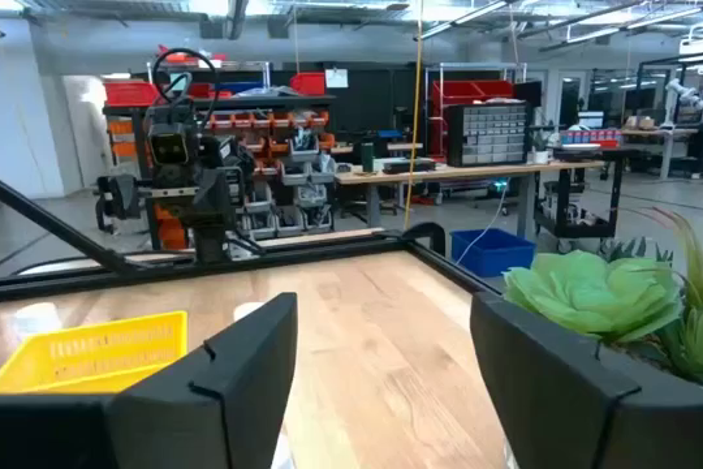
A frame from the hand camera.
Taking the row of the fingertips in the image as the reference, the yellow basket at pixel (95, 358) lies below it.
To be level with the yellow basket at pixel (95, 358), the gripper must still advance 268 mm.
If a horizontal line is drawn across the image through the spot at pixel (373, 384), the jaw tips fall above it.
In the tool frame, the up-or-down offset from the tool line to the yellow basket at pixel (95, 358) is 217 mm down.
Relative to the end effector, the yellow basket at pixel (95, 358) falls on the left.
